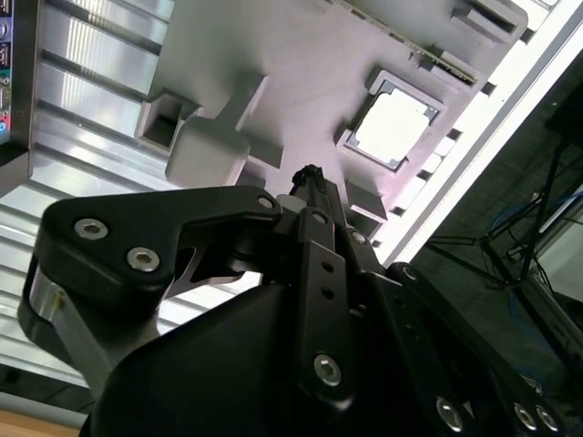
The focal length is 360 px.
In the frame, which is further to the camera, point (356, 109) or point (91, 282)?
point (356, 109)

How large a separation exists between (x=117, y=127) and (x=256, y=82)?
0.424 feet

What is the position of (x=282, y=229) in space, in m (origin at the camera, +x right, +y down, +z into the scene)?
(-0.002, 0.005, 0.119)

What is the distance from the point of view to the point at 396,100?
0.832 feet

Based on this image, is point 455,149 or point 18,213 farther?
point 18,213

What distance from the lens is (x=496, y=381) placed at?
0.282 ft

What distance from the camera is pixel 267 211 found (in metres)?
0.12

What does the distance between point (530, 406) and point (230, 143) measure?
0.13m

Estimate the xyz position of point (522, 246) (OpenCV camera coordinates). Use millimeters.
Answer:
(819, 108, 1261)

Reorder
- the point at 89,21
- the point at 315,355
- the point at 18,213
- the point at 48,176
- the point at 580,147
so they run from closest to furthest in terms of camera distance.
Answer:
1. the point at 315,355
2. the point at 89,21
3. the point at 48,176
4. the point at 18,213
5. the point at 580,147

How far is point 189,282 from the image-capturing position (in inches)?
4.06

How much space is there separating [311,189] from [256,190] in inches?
1.57

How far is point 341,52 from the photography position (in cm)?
25.3

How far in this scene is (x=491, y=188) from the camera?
122.0 cm

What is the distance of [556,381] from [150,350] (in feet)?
7.53

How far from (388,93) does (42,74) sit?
0.852 ft

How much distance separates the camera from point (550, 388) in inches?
70.43

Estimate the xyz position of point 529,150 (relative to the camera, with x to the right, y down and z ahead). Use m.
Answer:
(0.767, -0.208, 1.144)

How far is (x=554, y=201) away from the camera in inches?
40.24

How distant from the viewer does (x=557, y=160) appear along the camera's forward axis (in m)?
1.11

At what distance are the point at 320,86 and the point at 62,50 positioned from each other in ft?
0.63

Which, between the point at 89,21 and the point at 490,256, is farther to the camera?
the point at 490,256

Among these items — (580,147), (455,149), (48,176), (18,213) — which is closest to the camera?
(455,149)
